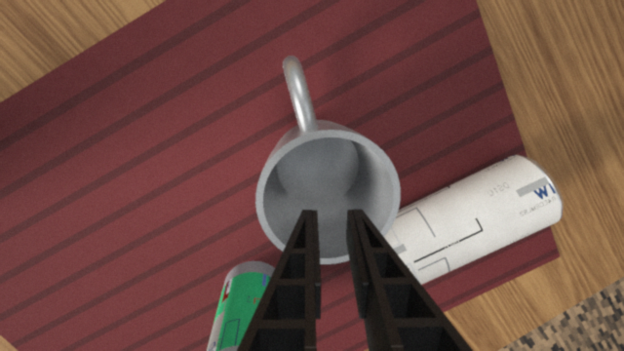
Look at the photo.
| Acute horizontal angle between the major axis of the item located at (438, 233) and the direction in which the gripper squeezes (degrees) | 27 |
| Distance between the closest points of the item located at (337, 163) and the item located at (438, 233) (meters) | 0.015 |
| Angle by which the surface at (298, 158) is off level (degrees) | 0 |
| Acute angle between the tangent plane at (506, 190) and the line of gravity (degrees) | 42 |
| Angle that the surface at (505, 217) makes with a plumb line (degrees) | 75 |
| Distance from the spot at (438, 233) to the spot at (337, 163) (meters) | 0.083 |
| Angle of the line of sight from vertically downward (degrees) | 20 |
